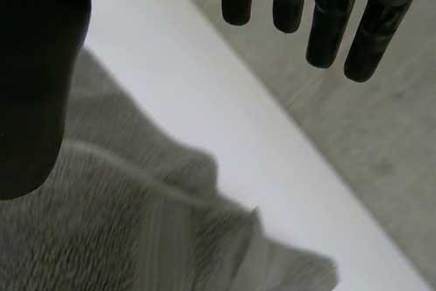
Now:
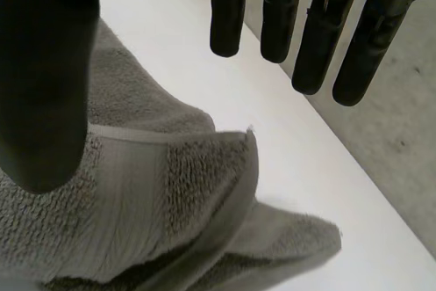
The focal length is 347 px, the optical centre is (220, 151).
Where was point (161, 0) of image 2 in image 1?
[149, 29]
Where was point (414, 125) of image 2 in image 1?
[397, 148]
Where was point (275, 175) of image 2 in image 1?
[270, 205]
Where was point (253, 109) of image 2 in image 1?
[244, 138]
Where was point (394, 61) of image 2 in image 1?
[376, 88]
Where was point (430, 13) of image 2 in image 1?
[409, 43]
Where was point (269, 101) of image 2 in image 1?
[259, 128]
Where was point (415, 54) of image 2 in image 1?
[396, 80]
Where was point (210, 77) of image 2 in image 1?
[202, 108]
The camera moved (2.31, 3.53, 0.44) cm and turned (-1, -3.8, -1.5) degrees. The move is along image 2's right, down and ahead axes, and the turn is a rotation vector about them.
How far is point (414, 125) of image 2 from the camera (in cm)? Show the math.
In image 1: (397, 148)
Lens distortion: small
With the camera's turn undone = (397, 148) rotated by (1, 3.8, 1.5) degrees = (427, 147)
Shift in y = 147 - 125 = 22 px
Pixels from centre = 147 - 151 = -4 px
Depth = (focal length * move down - pixels from centre * move ahead) / shift = (347 * 3.53 - (-4) * 0.44) / 22 = (1224.91 - (-1.76)) / 22 = 1226.67 / 22 = 55.8 cm
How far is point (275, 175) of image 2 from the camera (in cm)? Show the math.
In image 1: (270, 205)
Lens distortion: small
With the camera's turn undone = (270, 205) rotated by (1, 3.8, 1.5) degrees = (292, 201)
Shift in y = 201 - 175 = 26 px
Pixels from centre = 201 - 151 = 50 px
Depth = (focal length * move down - pixels from centre * move ahead) / shift = (347 * 3.53 - 50 * 0.44) / 26 = (1224.91 - 22) / 26 = 1202.91 / 26 = 46.3 cm
